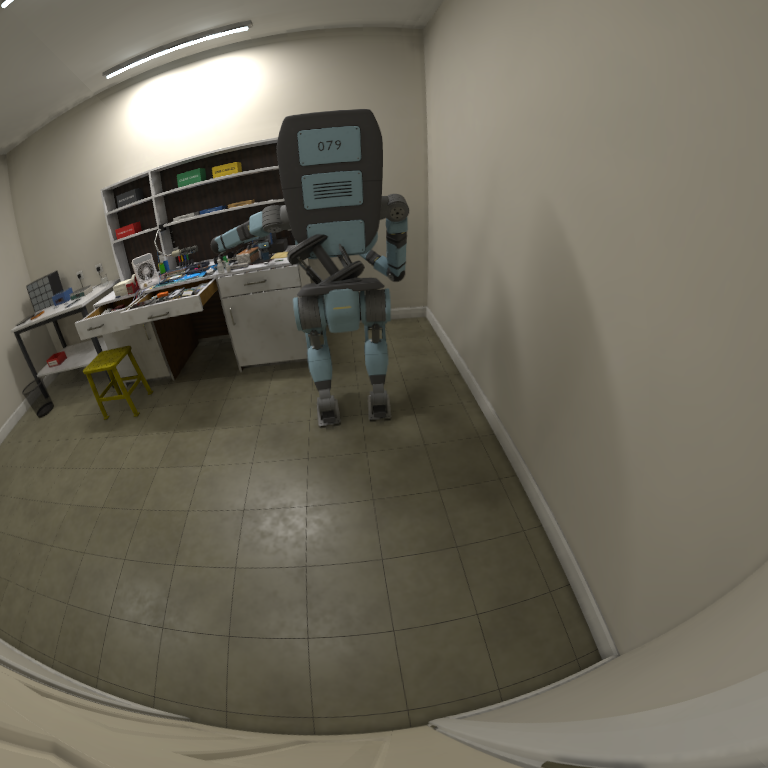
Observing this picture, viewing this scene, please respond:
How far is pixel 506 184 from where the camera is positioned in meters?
1.236

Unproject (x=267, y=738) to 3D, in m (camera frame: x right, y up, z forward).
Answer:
(-0.290, -0.881, 0.467)

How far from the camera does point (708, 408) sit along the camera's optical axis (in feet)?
1.612

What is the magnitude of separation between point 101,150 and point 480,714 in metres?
4.103

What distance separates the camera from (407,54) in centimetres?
170.9

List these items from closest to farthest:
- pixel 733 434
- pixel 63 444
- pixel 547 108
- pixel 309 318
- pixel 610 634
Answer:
pixel 733 434
pixel 610 634
pixel 547 108
pixel 309 318
pixel 63 444

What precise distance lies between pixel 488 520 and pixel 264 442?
1.213 metres

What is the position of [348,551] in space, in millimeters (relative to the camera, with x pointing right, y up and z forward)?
(-141, -665, 1225)

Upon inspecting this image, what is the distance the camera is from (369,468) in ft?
5.223

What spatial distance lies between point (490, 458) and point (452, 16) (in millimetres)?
2605

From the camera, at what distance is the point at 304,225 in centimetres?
130.7

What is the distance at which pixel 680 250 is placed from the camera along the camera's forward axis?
1.667ft

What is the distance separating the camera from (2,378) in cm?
170.6

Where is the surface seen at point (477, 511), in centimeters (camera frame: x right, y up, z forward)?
(40.4, -55.1, 135.3)

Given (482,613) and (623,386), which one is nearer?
(623,386)

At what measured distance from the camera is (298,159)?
43.91 inches

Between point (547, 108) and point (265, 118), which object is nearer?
point (547, 108)

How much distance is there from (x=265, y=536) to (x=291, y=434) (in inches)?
25.44

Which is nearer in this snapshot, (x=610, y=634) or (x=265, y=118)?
(x=610, y=634)

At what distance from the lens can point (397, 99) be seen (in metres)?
1.939

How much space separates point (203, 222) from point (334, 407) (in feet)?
6.280

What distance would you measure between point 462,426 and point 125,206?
2986mm

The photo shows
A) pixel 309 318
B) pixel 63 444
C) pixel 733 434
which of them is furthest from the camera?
pixel 63 444
